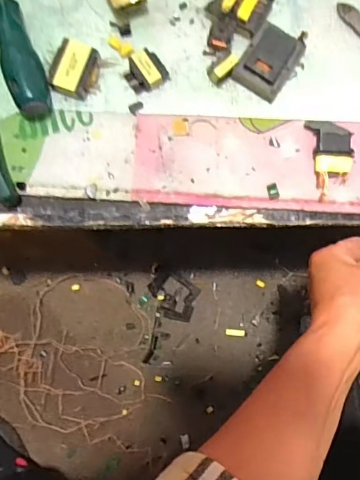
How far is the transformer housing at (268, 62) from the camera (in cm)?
38.4
